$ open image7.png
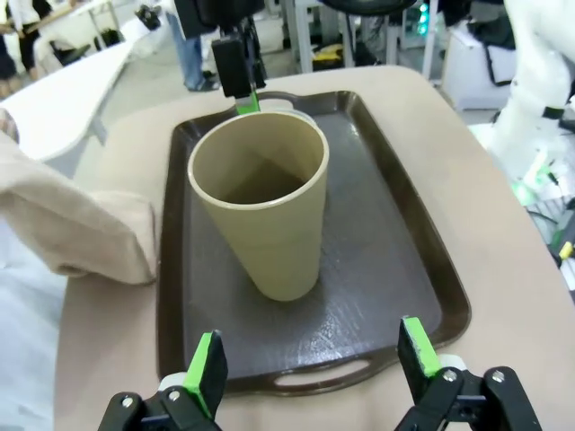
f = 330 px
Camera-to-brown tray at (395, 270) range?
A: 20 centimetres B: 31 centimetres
B: 31 centimetres
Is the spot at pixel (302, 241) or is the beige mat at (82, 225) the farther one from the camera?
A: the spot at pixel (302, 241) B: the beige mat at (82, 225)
B: the beige mat at (82, 225)
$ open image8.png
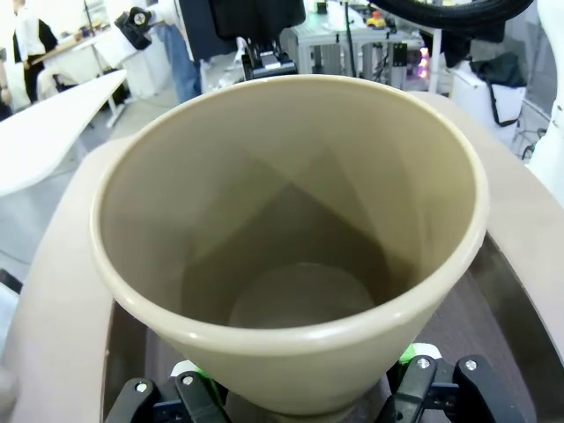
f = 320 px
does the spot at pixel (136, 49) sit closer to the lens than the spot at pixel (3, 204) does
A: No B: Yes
B: Yes
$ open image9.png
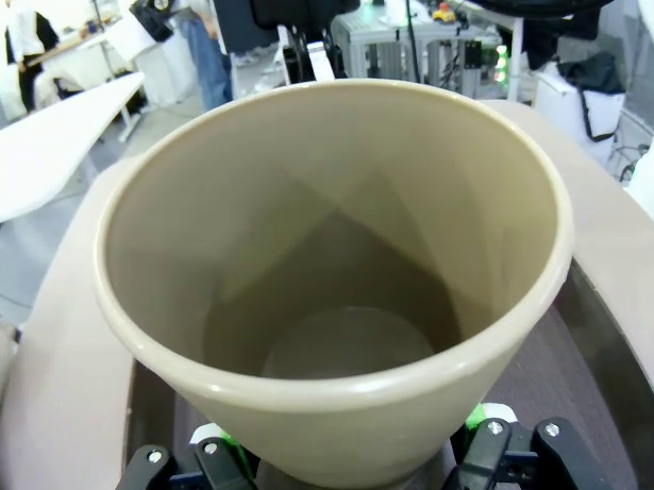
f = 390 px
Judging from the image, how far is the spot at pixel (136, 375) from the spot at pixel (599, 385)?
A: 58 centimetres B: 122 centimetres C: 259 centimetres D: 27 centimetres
D: 27 centimetres
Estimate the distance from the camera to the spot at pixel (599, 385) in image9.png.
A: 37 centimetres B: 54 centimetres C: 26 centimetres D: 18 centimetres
D: 18 centimetres
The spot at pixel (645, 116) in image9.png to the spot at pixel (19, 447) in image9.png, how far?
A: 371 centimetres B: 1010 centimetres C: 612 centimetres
A: 371 centimetres
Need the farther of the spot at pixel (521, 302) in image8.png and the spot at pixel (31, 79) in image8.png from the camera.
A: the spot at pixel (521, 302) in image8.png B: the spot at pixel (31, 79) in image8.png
B: the spot at pixel (31, 79) in image8.png
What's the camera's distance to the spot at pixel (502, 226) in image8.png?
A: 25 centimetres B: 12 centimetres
A: 25 centimetres
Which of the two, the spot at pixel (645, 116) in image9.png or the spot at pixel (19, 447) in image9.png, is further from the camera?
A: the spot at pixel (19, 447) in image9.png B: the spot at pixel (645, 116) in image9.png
B: the spot at pixel (645, 116) in image9.png
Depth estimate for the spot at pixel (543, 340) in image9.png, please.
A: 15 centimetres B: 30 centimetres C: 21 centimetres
C: 21 centimetres
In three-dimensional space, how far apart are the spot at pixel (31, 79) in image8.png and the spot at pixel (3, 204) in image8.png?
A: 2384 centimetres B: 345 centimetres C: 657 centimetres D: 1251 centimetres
B: 345 centimetres
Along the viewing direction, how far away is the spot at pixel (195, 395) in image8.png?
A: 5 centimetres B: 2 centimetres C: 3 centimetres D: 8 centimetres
D: 8 centimetres
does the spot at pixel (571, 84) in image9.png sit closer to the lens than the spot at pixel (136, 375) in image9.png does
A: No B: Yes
A: No
